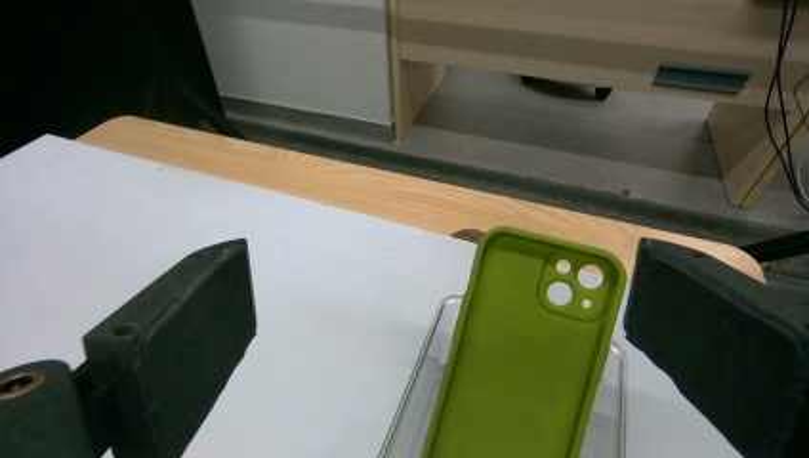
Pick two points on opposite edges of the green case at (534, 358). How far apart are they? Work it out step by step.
Real size: about 7.5 cm
Opposite edges: (452, 337), (600, 376)
Size in the image = sqrt((600 - 452)^2 + (376 - 337)^2) = 153 px
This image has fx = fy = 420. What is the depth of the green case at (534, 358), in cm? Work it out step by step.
Distance = focal length * real size / size in the image = 420 * 7.5 / 153 = 20.6 cm
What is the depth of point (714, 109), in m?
1.601
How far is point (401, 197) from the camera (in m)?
0.450
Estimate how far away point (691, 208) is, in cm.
132.0
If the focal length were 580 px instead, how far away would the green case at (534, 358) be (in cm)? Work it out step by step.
Distance = focal length * real size / size in the image = 580 * 7.5 / 153 = 28.4 cm
